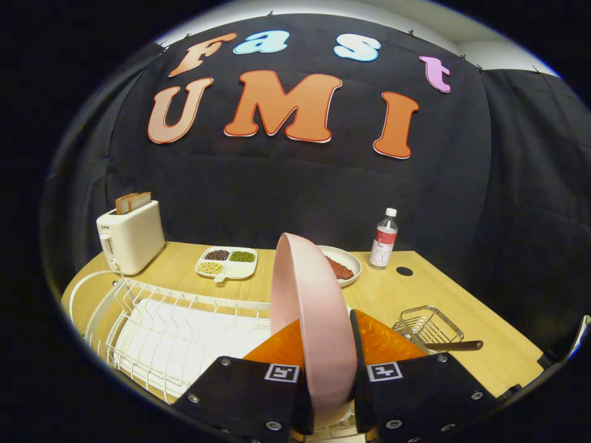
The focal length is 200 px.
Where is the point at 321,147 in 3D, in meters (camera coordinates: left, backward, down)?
(-0.073, -0.600, -0.271)

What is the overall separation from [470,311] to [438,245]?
477 millimetres

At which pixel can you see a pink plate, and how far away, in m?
(314, 307), 0.090 m

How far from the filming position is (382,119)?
0.569 metres

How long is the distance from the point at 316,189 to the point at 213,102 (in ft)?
1.708

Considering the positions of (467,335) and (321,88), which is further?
(321,88)

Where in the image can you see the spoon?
(455, 346)

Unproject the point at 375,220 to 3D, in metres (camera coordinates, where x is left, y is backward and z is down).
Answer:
(-0.283, -0.674, -0.005)

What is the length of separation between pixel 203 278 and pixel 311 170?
1.547 ft

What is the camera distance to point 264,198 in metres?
0.645

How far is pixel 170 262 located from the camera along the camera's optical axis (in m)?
0.483

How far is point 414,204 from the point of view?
66.0 centimetres

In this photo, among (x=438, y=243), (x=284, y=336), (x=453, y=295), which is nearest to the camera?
(x=284, y=336)

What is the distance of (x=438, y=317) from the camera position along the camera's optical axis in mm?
287

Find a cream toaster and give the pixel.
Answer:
[130,237]

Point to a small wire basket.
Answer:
(430, 326)

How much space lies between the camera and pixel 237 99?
21.30 inches

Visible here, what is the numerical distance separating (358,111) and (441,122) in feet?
1.206

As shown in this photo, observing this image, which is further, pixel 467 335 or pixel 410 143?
pixel 410 143

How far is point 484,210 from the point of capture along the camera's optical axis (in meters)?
0.596

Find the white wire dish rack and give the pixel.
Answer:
(166, 332)

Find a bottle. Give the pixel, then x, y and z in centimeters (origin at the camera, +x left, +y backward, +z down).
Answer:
(385, 240), at (-24.0, -50.5, 5.8)

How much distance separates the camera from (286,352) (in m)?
0.082
